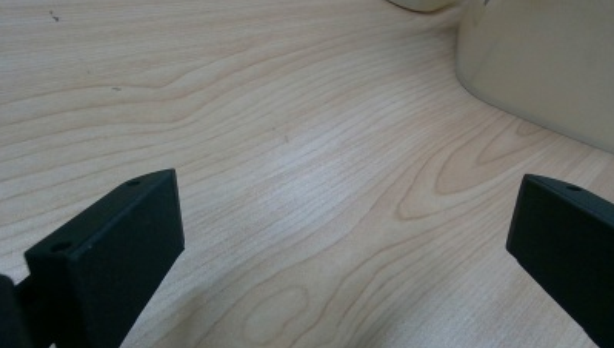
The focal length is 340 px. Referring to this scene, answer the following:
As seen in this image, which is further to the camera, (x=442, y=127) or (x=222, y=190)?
(x=442, y=127)

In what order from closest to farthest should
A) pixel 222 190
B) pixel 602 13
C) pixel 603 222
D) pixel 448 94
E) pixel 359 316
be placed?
pixel 603 222 < pixel 359 316 < pixel 222 190 < pixel 602 13 < pixel 448 94

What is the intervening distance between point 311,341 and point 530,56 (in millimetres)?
191

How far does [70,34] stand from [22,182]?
0.10 m

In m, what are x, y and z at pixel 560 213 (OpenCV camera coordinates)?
(0.058, 0.009, 0.074)

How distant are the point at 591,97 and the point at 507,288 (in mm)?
136

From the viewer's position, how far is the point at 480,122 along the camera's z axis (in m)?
0.20

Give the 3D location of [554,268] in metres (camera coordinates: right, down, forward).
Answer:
(0.058, 0.022, 0.076)

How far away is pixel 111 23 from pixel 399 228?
0.620 feet

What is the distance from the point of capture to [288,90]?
0.18 meters

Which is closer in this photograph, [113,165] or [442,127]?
[113,165]

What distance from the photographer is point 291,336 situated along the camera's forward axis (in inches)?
4.18

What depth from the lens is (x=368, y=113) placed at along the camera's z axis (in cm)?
18.5

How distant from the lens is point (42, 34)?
170 mm

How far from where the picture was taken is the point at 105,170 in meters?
0.13

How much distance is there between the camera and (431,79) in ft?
0.73

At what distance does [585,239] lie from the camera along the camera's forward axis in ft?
0.22

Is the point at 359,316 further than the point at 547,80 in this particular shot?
No

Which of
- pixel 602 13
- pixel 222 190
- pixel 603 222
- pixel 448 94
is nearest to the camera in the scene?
pixel 603 222

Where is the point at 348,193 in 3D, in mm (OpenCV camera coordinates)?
(18, 8, 147)

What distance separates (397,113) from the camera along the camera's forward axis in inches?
7.51

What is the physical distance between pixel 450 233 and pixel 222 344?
101 mm

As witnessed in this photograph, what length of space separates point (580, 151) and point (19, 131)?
0.29m
